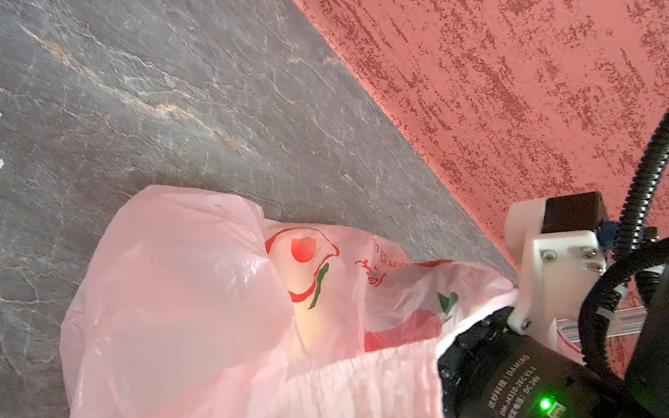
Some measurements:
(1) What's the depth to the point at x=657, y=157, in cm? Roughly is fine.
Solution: Around 18 cm.
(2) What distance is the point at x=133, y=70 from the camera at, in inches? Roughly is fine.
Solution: Around 11 in.
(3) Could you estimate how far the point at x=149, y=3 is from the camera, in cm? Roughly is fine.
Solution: Around 33 cm.
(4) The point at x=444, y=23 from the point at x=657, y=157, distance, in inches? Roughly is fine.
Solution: Around 15 in.
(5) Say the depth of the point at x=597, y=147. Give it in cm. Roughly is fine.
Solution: Around 61 cm.
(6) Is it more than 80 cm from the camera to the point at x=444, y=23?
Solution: No.
